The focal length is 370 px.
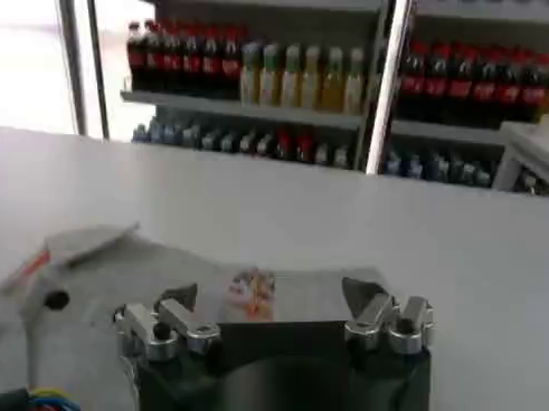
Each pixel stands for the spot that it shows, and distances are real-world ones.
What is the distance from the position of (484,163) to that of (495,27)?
1.629 ft

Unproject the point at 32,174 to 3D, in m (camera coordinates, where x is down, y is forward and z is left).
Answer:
(-0.041, 0.482, 0.323)

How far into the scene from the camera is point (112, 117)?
2.12 metres

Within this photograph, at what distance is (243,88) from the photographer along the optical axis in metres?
1.30

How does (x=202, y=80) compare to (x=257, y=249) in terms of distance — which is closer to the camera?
(x=257, y=249)

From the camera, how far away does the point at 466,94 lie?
46.65 inches

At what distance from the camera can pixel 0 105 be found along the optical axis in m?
2.26

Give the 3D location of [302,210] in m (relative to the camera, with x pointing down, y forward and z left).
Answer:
(0.006, 0.445, -0.033)

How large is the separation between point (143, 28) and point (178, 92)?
264mm

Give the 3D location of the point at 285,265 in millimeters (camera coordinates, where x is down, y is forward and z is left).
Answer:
(55, 341, -10)

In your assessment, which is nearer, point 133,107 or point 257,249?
point 257,249

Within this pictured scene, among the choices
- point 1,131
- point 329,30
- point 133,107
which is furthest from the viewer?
point 133,107

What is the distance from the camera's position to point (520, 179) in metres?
1.27

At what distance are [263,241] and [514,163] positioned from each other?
0.96 m

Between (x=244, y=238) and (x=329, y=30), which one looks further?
(x=329, y=30)

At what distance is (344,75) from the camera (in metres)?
1.24

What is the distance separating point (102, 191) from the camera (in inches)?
17.76

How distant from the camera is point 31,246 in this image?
335 mm

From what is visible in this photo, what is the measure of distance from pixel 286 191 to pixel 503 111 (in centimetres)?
103.5

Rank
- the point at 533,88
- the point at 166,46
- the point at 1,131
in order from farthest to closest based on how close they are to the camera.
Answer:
the point at 166,46, the point at 533,88, the point at 1,131

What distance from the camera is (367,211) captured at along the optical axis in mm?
456

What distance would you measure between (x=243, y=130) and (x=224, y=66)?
1.030ft

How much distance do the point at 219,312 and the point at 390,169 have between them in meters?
1.13
